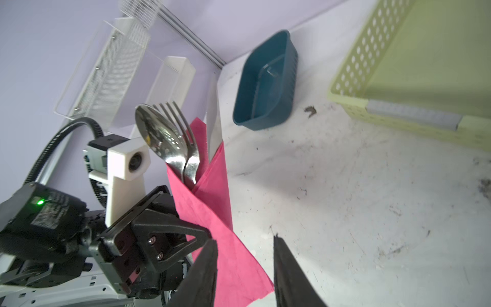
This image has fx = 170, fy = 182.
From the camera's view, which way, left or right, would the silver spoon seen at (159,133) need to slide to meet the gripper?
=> right
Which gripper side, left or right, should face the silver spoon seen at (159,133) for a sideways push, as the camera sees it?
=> left
